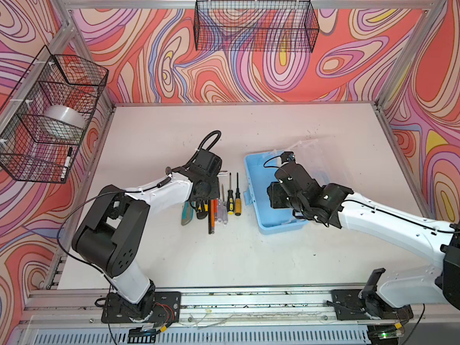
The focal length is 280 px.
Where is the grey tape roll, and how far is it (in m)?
(60, 122), 0.707 m
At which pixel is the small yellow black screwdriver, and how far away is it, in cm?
(230, 193), 95.7 cm
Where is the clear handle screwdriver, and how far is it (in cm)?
(222, 206), 92.5 cm
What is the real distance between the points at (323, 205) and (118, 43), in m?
0.904
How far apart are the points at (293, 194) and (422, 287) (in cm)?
28.5
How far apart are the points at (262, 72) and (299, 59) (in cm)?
15.5
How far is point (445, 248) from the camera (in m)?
0.434
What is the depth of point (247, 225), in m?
0.897
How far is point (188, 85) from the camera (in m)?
1.204
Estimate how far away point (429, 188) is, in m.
0.977
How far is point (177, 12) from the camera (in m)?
0.977
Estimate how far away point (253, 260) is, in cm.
83.9
